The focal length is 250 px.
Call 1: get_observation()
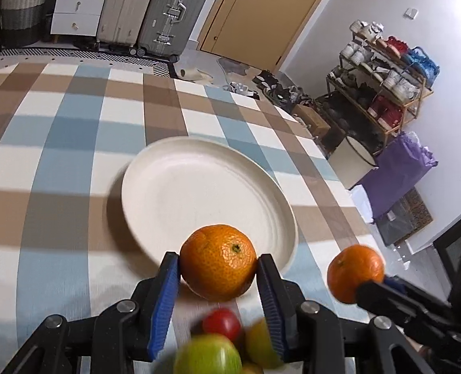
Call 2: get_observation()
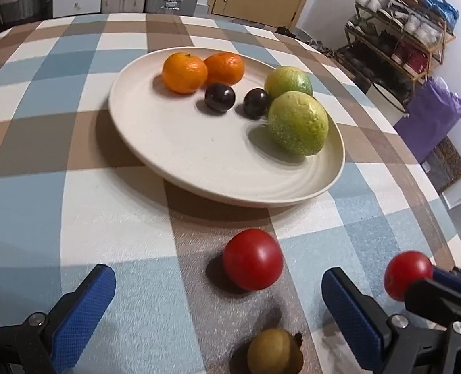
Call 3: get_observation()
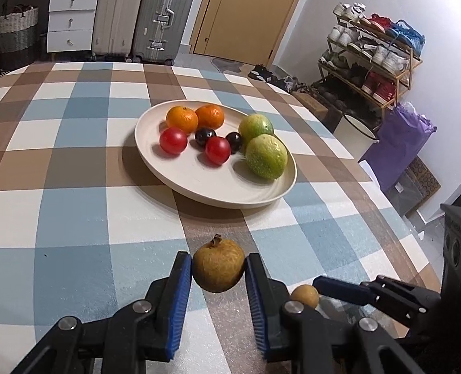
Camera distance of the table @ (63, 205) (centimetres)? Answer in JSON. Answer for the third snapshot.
{"estimate_cm": 20.2}

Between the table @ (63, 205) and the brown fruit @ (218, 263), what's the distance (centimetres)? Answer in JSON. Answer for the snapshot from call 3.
{"estimate_cm": 17.9}

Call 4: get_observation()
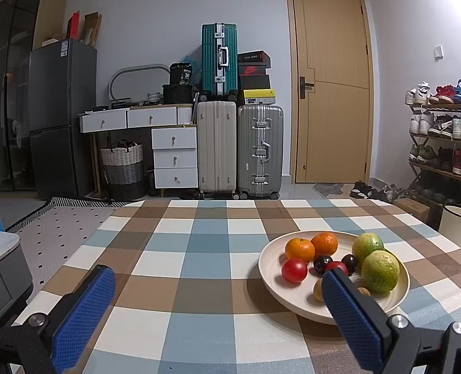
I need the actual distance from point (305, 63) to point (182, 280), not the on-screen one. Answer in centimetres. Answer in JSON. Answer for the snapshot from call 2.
{"estimate_cm": 44.7}

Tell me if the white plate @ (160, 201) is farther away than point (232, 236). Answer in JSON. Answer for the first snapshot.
{"estimate": true}

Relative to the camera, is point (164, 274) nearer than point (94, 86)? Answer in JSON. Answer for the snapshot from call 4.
{"estimate": true}

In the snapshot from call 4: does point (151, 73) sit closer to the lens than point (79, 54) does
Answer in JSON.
{"estimate": false}

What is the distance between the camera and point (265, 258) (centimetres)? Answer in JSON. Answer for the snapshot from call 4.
{"estimate_cm": 33.6}

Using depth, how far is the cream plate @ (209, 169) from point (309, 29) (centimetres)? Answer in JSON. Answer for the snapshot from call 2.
{"estimate_cm": 315.6}

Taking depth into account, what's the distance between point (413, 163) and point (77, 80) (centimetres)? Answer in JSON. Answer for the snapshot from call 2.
{"estimate_cm": 49.0}

